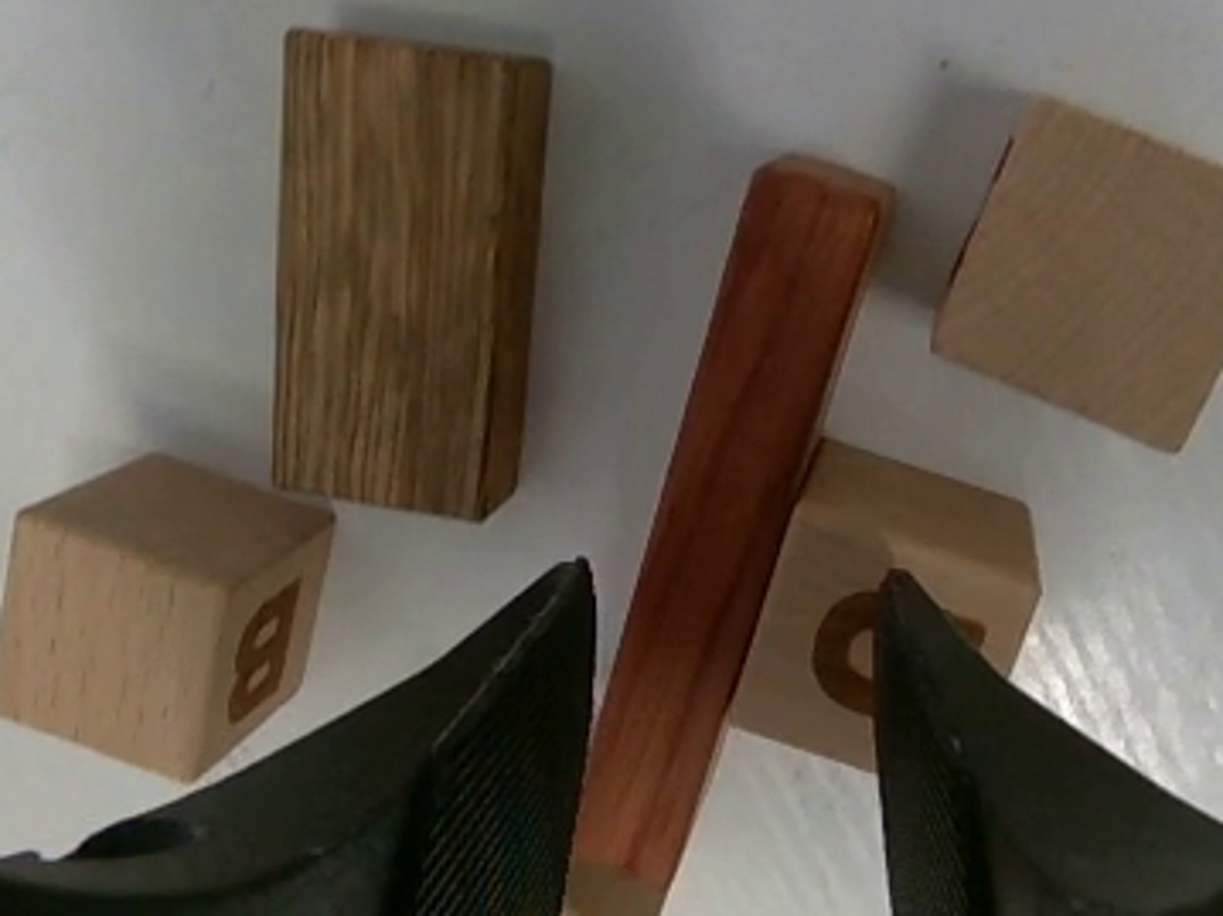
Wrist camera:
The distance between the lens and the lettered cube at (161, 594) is 0.16 meters.
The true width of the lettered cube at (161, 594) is 0.04 meters.
